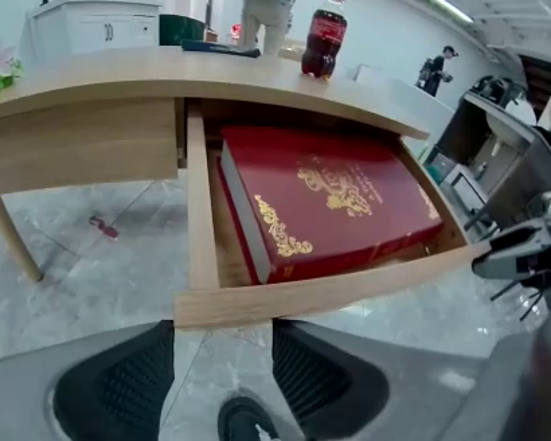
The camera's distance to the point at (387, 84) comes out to 164.5 cm.
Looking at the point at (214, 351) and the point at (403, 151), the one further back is the point at (214, 351).
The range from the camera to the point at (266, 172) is 18.6 cm.
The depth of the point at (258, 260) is 15.2 cm.
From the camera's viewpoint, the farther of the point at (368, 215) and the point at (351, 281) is the point at (368, 215).
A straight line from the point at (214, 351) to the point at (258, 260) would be 35.9 cm long.
